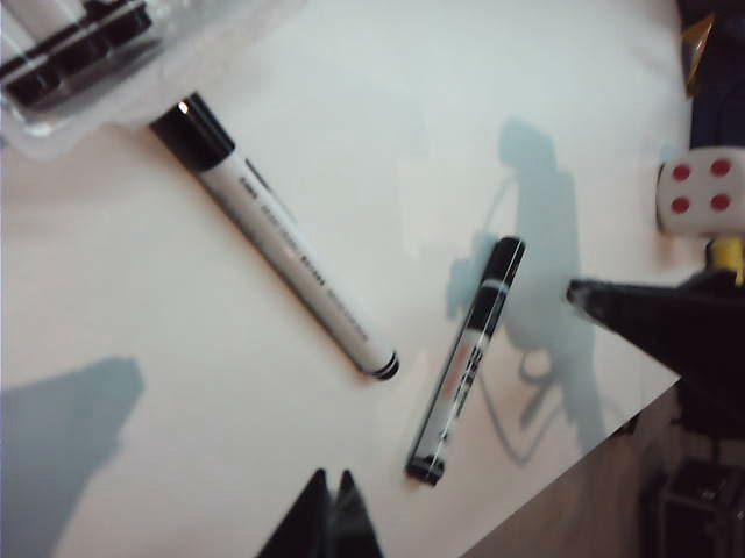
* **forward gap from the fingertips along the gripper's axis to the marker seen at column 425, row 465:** 0.108 m
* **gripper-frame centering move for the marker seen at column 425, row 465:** right: 0.028 m, down: 0.114 m
